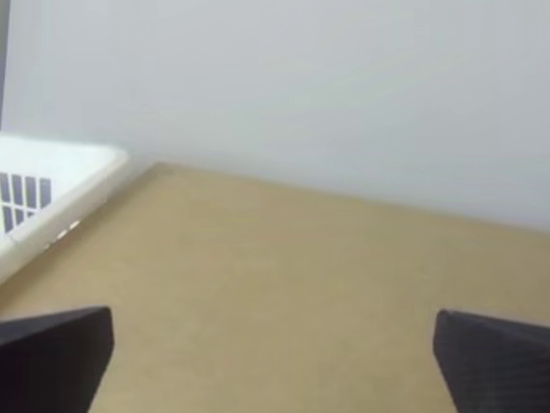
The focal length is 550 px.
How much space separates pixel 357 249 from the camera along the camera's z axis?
45.6 centimetres

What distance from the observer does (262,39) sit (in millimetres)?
712

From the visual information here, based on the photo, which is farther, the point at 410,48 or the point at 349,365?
the point at 410,48

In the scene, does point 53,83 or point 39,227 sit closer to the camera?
point 39,227

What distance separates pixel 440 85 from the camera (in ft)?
2.226

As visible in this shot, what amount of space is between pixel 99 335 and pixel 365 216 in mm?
442

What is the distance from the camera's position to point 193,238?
44.1cm

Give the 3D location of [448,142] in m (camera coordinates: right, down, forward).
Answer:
(0.231, -0.083, 0.703)

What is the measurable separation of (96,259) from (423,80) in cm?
47.9

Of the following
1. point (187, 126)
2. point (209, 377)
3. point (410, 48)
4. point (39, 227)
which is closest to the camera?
point (209, 377)

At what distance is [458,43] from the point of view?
654 millimetres

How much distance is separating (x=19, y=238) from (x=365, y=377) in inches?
9.63

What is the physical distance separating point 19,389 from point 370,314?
0.317 m

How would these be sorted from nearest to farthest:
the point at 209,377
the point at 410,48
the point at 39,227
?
the point at 209,377, the point at 39,227, the point at 410,48

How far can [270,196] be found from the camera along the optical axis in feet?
1.776

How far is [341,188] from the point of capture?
76.0 centimetres

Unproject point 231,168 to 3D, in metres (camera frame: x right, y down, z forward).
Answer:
(-0.062, -0.055, 0.788)

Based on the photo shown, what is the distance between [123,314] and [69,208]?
12.6cm

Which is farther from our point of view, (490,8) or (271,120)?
(271,120)

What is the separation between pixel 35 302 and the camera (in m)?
0.331

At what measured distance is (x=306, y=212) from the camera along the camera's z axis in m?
0.515

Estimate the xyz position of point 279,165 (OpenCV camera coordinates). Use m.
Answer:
(0.007, -0.058, 0.769)
